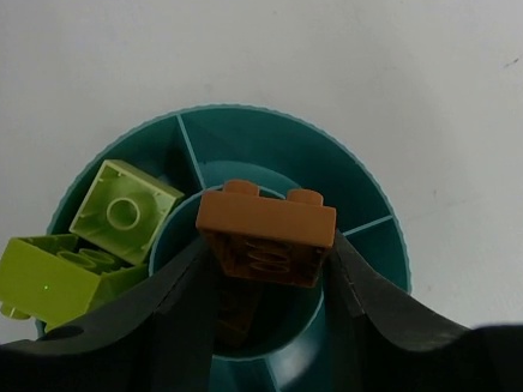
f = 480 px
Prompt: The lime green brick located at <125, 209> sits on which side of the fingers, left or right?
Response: Easy: left.

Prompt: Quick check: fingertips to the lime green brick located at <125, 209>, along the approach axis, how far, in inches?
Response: 1.2 in more.

